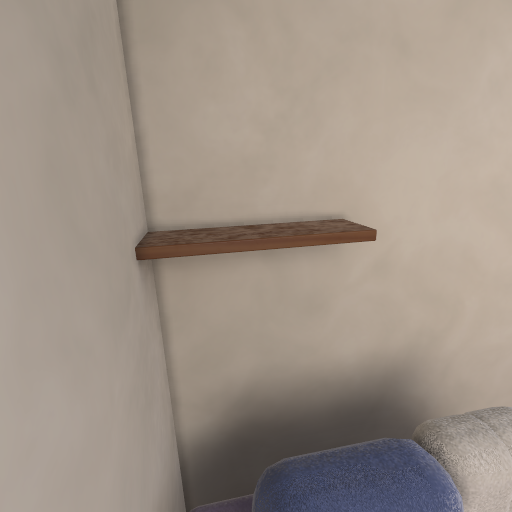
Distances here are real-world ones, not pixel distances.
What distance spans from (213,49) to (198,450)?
167.3 cm

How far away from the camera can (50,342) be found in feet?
1.229

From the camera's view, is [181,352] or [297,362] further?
[297,362]

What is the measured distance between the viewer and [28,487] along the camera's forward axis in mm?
309

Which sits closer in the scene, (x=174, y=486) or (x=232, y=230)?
(x=232, y=230)

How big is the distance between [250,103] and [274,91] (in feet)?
0.317

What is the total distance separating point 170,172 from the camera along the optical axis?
1.077m

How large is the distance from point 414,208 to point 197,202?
92.2 centimetres

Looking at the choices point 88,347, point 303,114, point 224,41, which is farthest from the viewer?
point 303,114

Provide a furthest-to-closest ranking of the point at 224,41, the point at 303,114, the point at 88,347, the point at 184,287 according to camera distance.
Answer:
the point at 184,287 → the point at 303,114 → the point at 224,41 → the point at 88,347

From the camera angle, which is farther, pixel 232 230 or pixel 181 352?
pixel 181 352

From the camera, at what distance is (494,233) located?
1.414 m

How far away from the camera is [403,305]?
142.6 centimetres

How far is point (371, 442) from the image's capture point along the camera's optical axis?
0.898 metres

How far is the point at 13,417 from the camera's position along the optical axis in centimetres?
29.5

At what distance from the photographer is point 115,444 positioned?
0.576m

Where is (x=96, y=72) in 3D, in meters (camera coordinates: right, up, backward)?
(-0.349, 0.402, -0.658)

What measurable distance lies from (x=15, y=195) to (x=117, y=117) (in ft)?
1.904

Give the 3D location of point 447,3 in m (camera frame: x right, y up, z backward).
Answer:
(0.701, 0.925, -1.100)

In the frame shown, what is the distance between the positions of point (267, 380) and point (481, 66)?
158.3cm

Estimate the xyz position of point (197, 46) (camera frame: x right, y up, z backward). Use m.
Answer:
(-0.193, 0.690, -0.989)

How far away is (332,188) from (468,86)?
676 millimetres

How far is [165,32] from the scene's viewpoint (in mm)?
962
